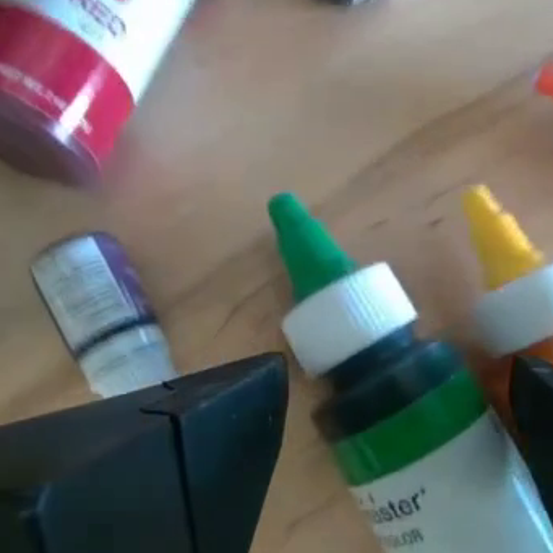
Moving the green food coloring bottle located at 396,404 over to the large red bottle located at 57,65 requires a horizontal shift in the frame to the left.
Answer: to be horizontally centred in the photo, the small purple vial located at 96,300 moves right.
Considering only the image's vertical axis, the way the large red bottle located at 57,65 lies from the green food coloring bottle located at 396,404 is up.
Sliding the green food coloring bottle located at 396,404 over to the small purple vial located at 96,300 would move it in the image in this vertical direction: up.
